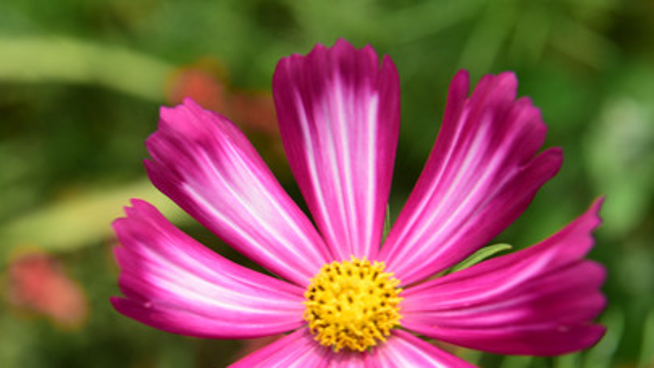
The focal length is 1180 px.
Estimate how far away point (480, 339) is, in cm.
16.2
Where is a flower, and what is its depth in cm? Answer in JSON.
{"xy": [354, 278], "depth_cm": 18.1}
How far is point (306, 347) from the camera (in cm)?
17.9
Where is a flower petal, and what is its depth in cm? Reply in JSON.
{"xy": [341, 139], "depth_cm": 17.8}
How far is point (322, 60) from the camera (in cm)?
17.1
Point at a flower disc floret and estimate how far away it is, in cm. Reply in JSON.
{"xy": [352, 304], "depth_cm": 17.4}
